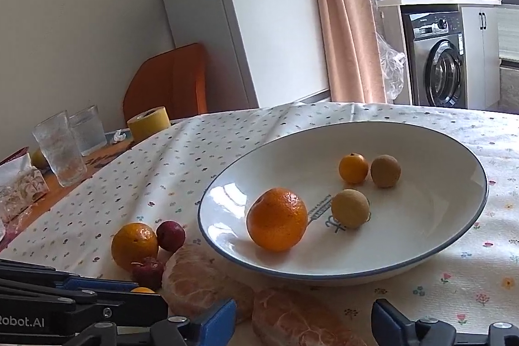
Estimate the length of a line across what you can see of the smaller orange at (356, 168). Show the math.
True size: about 2.6 cm
Endpoints: (338, 167), (368, 170)
Size in pixels = sqrt((368 - 338)^2 + (170 - 167)^2) = 30 px
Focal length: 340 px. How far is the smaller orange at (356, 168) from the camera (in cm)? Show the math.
Depth = focal length * true size / size in pixels = 340 * 2.6 / 30 = 29.5 cm
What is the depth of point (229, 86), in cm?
109.2
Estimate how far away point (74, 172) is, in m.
0.505
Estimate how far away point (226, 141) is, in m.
0.465
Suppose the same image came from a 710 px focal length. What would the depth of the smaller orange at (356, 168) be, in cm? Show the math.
Depth = focal length * true size / size in pixels = 710 * 2.6 / 30 = 61.5 cm
